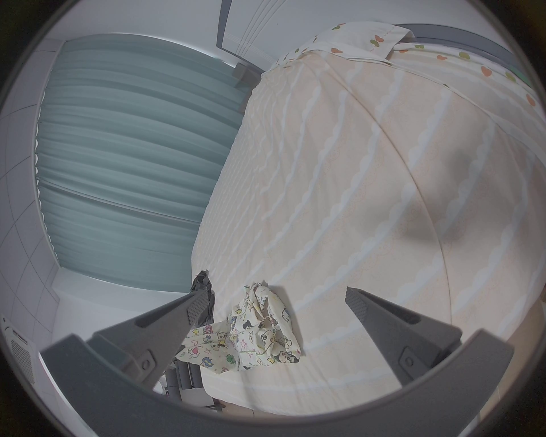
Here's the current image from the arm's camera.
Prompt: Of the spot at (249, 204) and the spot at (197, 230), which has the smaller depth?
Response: The closer one is the spot at (249, 204).

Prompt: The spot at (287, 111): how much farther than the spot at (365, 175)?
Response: Roughly 11.0 cm.

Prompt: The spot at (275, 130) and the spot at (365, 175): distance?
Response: Around 28.4 cm.

